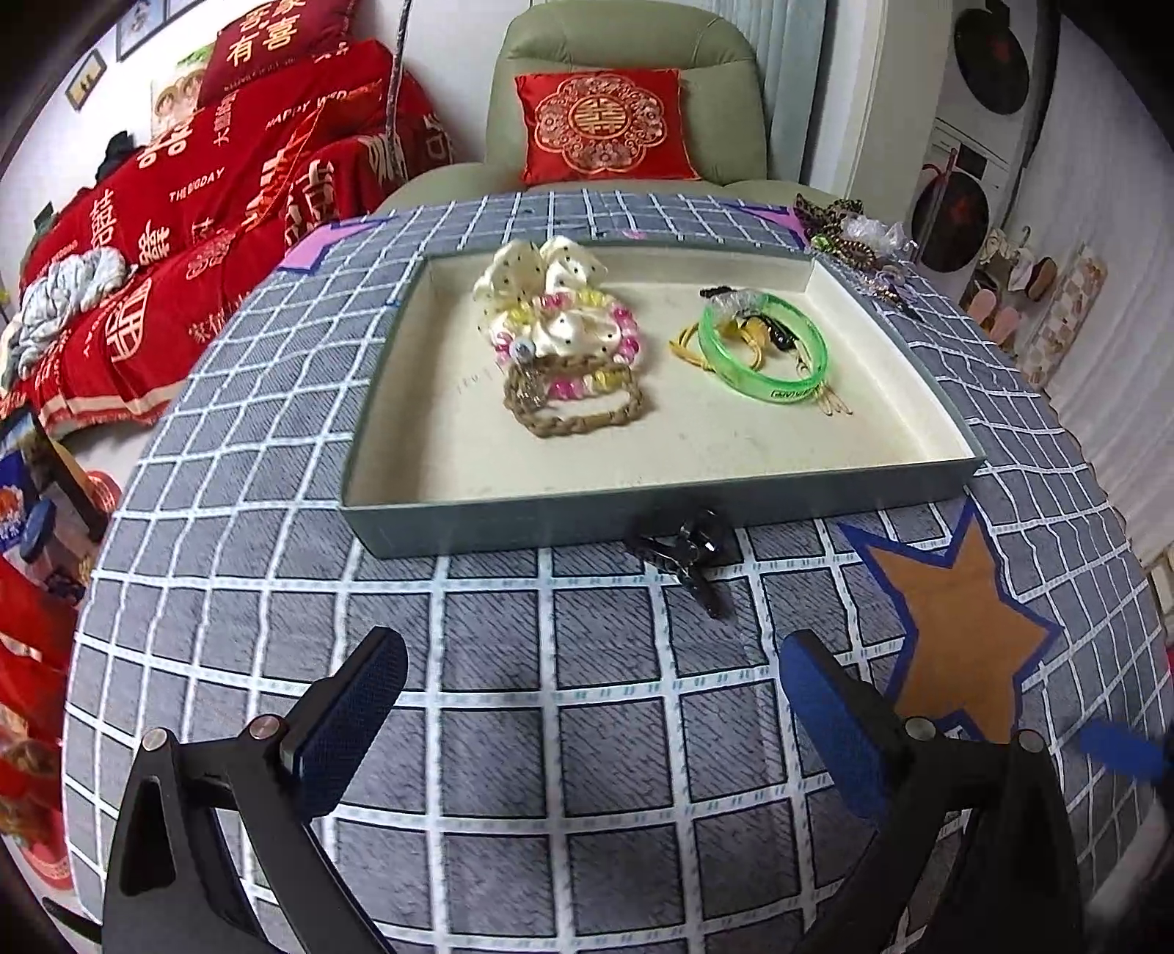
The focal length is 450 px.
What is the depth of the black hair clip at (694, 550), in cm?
16.6
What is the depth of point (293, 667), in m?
0.136
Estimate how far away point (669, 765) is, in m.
0.126
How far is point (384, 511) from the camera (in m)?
0.140
